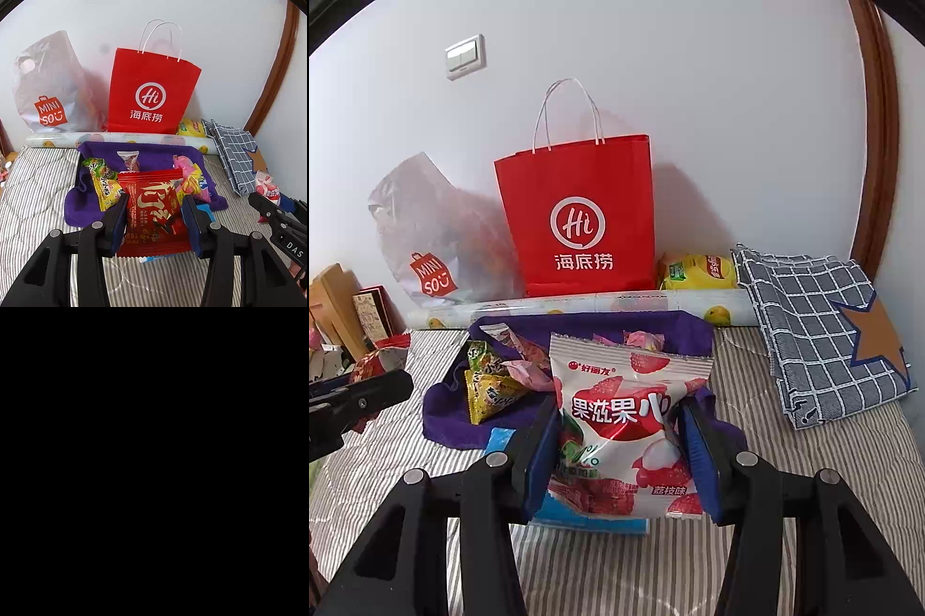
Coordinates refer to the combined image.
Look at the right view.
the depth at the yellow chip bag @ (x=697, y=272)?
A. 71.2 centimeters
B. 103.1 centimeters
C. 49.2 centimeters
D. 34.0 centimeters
C
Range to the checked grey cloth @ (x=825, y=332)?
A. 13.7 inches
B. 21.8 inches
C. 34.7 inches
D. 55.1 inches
A
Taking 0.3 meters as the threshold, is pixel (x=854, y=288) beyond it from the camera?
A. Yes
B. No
A
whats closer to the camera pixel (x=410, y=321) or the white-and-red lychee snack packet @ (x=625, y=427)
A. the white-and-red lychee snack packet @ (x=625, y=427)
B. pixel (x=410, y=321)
A
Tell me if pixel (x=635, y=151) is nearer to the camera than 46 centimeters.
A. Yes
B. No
A
